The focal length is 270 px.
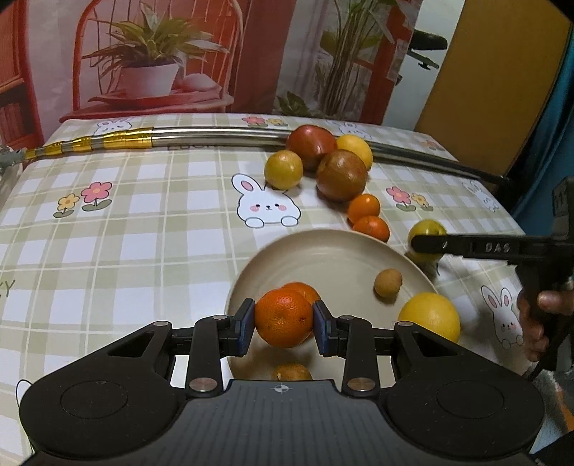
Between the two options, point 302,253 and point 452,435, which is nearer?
point 452,435

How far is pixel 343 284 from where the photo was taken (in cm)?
22.6

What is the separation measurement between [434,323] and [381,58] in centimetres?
74.0

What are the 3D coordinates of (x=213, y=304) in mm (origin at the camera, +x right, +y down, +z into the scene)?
(-52, 48, 197)

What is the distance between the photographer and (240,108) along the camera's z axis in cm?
61.6

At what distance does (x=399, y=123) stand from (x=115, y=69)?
106.0 centimetres

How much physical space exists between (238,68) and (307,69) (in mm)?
177

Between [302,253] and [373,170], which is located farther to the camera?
[373,170]

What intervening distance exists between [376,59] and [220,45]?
42.3 centimetres

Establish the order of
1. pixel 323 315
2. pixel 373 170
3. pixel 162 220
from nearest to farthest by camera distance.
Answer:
pixel 323 315, pixel 162 220, pixel 373 170

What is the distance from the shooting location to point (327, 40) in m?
0.524

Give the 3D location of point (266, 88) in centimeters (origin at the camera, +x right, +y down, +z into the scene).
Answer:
(-3.9, -38.5, 59.3)

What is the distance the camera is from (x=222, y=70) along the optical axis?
522 mm

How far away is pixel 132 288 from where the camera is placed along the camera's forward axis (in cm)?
18.9

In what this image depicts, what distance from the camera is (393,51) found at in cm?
57.5

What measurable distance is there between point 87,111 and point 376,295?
0.695m

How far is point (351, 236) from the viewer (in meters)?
0.239

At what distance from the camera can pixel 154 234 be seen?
229 millimetres

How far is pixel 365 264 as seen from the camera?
241 mm

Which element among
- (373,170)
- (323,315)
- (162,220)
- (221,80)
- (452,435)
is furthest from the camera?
(221,80)

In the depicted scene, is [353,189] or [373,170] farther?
[373,170]

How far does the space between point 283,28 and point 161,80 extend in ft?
1.008

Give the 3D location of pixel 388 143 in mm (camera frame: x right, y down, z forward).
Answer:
(214, -199, 485)
